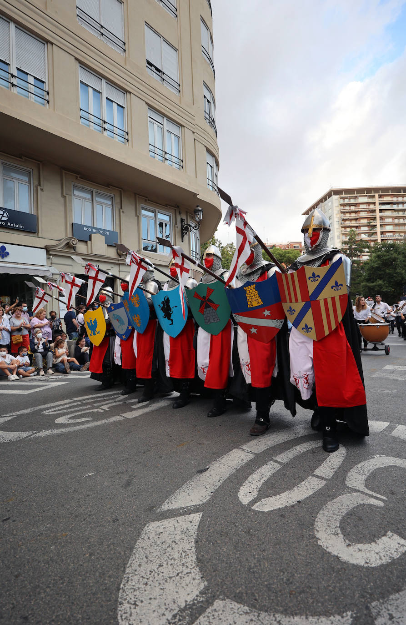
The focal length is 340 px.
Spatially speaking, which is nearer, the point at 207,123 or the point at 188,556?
the point at 188,556

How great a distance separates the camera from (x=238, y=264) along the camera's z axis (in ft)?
11.3

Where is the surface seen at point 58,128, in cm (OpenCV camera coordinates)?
(-478, -609, 1140)

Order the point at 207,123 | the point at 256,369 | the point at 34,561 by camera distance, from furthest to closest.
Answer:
the point at 207,123 → the point at 256,369 → the point at 34,561

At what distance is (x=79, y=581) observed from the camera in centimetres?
152

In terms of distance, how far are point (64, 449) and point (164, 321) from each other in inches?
78.8

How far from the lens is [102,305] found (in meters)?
5.93

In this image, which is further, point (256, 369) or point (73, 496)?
point (256, 369)

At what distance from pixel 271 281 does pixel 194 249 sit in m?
16.0

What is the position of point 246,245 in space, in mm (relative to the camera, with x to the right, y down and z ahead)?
(416, -642, 3311)

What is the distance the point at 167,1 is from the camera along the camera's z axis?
16609mm

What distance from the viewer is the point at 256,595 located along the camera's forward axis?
142 cm

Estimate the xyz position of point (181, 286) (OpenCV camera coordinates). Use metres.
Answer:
(-0.26, -0.31, 4.16)

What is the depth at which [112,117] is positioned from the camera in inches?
546

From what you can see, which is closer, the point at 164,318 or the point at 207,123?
the point at 164,318

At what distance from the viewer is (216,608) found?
135cm

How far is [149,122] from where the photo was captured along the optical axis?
1521 centimetres

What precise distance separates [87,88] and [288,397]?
1435 cm

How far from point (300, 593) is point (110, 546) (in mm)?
933

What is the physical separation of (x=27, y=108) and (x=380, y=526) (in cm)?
1338

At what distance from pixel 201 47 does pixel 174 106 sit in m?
4.98

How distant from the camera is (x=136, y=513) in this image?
6.71 ft

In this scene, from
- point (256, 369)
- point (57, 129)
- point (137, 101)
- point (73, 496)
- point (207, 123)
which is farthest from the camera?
point (207, 123)
